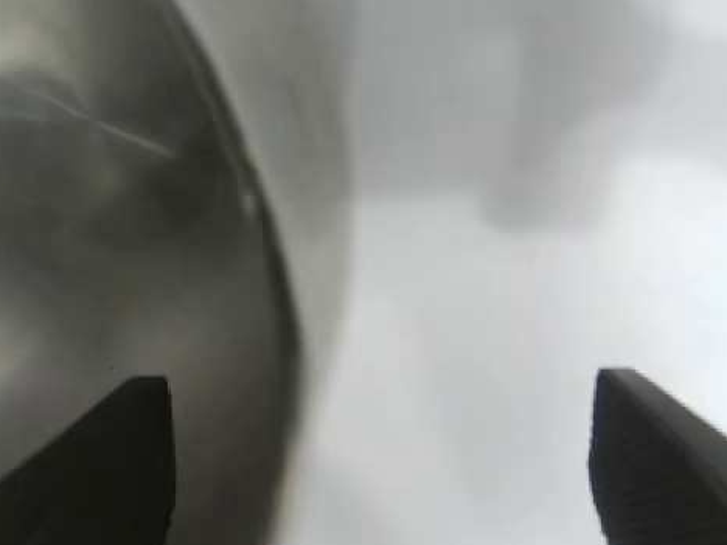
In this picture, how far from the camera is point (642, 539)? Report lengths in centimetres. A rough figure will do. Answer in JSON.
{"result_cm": 11}
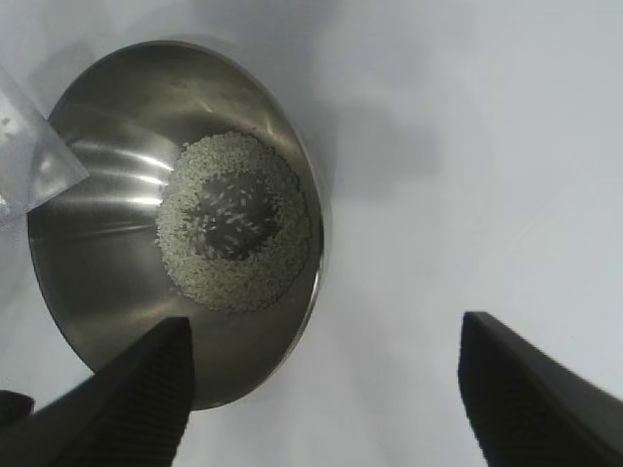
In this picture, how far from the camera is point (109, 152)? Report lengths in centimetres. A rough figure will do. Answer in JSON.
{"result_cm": 34}
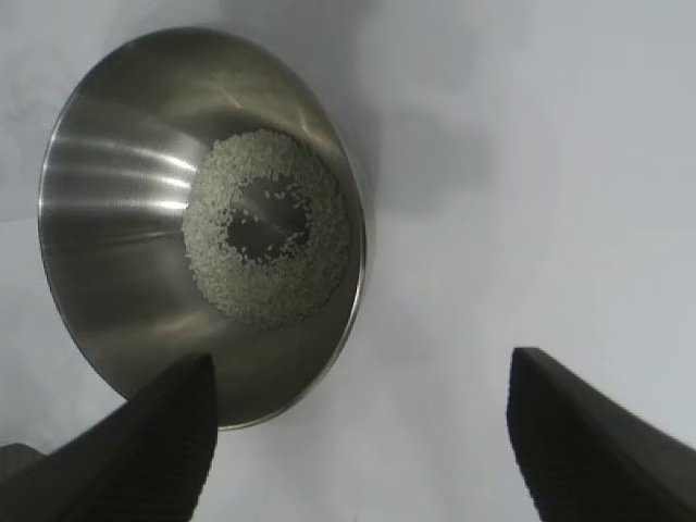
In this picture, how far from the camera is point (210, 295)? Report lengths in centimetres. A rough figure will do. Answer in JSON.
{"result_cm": 37}
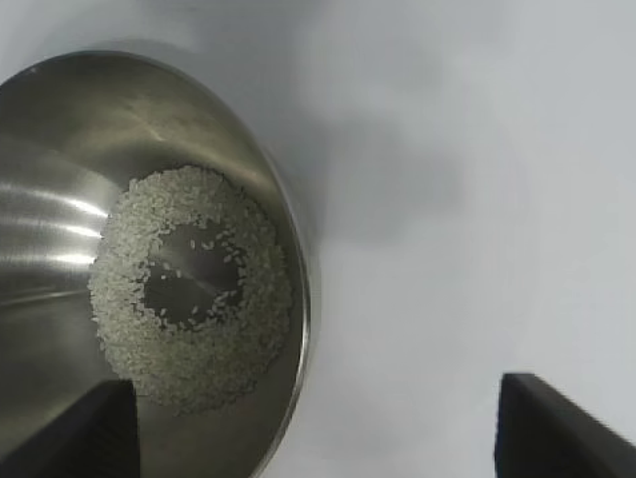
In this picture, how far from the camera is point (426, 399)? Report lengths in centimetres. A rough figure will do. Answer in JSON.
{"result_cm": 34}
